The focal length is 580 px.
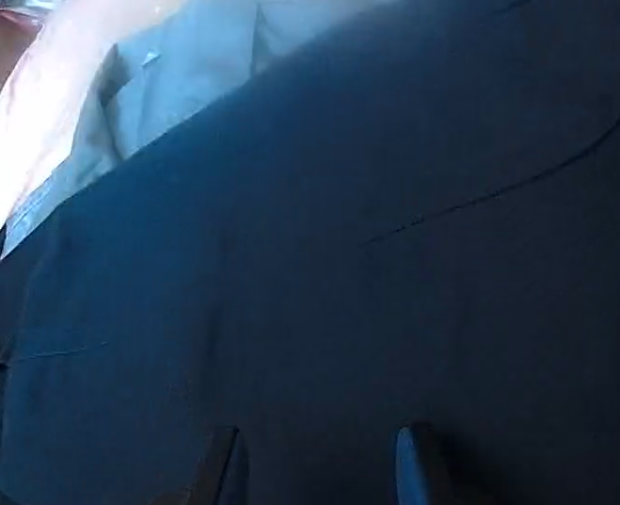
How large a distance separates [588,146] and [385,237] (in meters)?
0.058

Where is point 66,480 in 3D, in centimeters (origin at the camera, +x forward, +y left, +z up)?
(19.9, 9.7, -8.7)

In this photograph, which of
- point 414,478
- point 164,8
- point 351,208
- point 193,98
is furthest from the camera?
point 164,8

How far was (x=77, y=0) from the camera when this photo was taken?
1007 mm

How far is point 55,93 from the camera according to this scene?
66.6 centimetres

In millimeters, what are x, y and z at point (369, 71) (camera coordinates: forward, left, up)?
(185, -19, 61)

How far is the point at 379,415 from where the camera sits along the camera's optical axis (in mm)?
129

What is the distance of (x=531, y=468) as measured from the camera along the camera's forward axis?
0.100 m

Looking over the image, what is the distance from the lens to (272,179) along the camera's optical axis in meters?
0.194

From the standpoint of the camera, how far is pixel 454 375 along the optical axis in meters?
0.121

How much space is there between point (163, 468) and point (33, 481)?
9.0 centimetres

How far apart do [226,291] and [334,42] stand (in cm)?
10.0

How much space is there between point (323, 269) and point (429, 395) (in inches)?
2.04

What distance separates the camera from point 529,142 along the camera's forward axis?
0.133 m

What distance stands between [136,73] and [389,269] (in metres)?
0.275

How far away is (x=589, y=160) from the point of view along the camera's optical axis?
0.119 meters

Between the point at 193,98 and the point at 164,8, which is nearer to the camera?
the point at 193,98

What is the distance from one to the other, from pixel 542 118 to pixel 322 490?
0.106 m

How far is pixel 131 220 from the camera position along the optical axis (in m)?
0.248

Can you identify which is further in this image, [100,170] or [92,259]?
[100,170]

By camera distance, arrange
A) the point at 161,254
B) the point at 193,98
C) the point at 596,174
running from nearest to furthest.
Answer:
the point at 596,174 → the point at 161,254 → the point at 193,98

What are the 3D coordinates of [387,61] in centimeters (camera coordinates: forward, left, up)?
(18.2, -2.5, 6.3)
